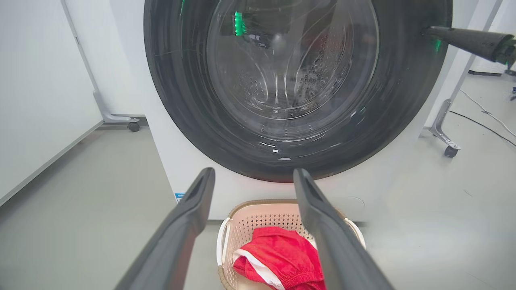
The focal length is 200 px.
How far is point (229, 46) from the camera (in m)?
0.359
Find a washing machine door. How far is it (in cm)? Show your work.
Location: (181, 101)
Endpoints: (157, 91), (430, 91)
Span in the image = 430 − 157 = 273 px
Real span ≈ 45.9 cm
Depth = focal length × real span ÷ span in the image = 200 × 45.9 ÷ 273 = 33.6 cm
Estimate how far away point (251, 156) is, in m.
0.418
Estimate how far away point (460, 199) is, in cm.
71.1
